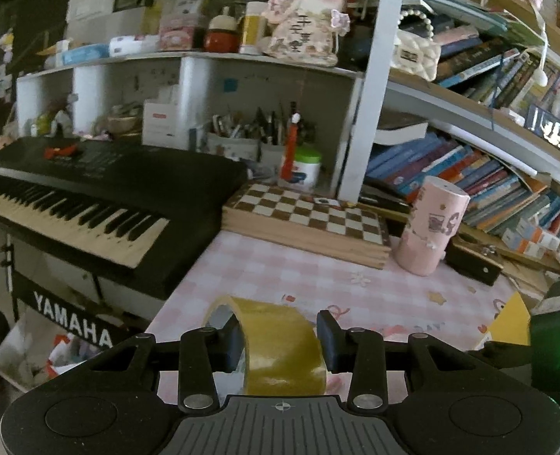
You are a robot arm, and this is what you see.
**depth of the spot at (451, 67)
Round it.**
46 cm.

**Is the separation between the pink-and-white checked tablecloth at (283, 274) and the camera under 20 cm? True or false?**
False.

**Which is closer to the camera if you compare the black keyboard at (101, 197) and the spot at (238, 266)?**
The spot at (238, 266).

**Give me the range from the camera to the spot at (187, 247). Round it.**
41 cm.

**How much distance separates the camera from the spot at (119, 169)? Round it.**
54 cm.

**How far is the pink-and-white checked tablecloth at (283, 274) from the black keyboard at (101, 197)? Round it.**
38 cm.

